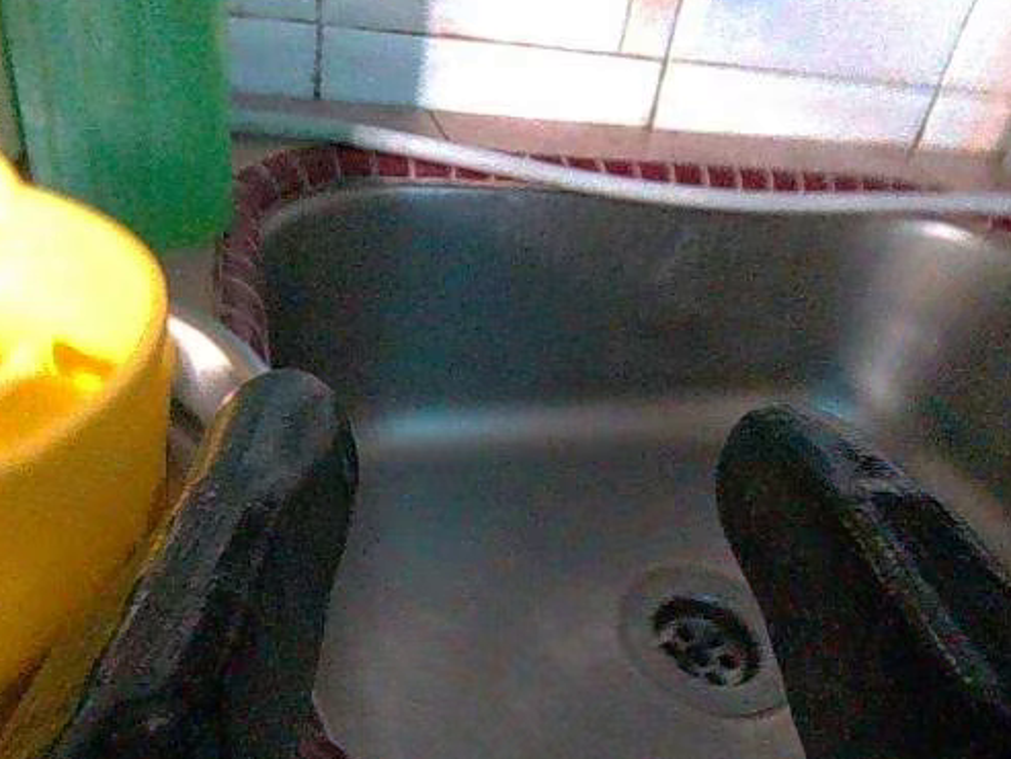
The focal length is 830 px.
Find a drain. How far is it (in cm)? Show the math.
Location: (704, 636)
Edges: (668, 601), (746, 680)
Apparent size = √((746 − 668)² + (680 − 601)²) = 111 px
Real size ≈ 4.8 cm
Depth = focal length × real size ÷ apparent size = 830 × 4.8 ÷ 111 = 35.9 cm
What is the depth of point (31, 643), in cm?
11.3
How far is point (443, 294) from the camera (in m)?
0.408
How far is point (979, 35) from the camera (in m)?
0.510
